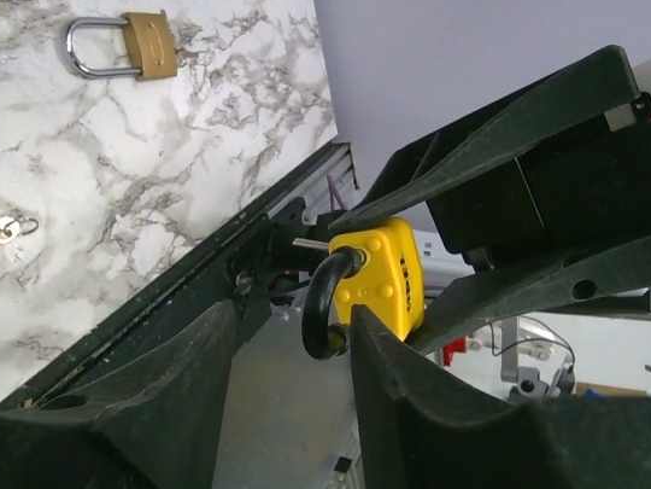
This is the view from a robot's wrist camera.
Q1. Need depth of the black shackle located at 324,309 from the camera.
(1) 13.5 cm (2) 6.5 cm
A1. 1

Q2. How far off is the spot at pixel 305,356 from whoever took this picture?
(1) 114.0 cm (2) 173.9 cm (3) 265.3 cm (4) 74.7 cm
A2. 4

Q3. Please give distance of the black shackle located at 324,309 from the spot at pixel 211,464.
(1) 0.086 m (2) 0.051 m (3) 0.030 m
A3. 2

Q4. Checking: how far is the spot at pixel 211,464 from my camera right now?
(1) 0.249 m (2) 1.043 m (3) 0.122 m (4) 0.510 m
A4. 3

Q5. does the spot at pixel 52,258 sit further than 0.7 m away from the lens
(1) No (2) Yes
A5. 1

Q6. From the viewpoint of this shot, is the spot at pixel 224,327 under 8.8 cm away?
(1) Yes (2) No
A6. 2

